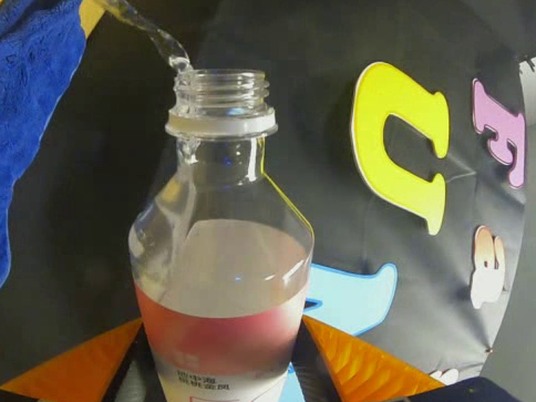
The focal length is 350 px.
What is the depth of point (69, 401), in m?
0.069
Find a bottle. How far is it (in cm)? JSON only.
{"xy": [219, 236], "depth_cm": 8.7}
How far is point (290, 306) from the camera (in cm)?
9.0
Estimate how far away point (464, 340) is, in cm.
60.5
